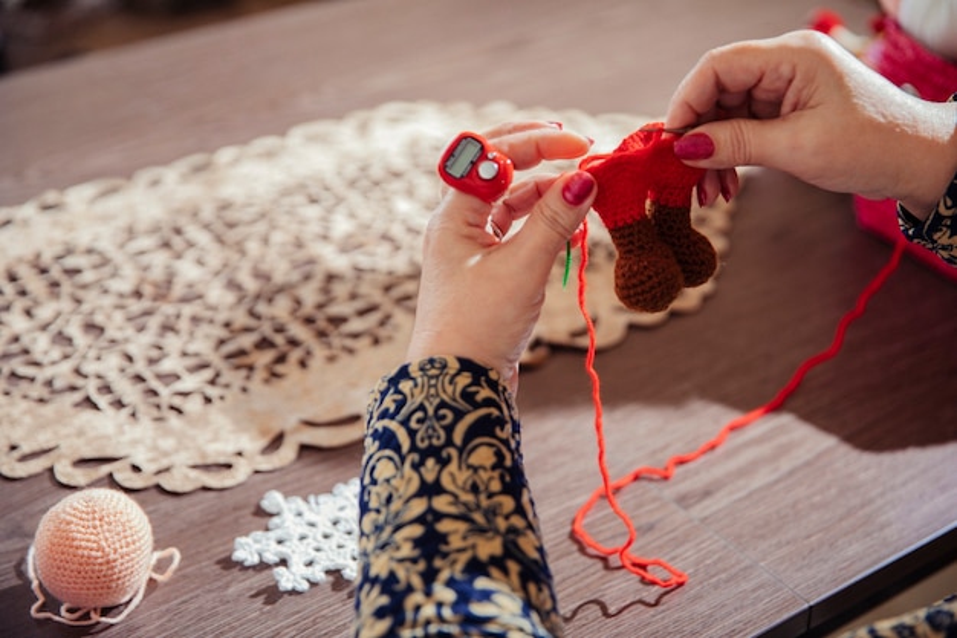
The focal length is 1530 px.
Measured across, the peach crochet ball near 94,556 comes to 5.7cm.
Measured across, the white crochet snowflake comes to 6.2cm.
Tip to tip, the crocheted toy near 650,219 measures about 8.0cm.
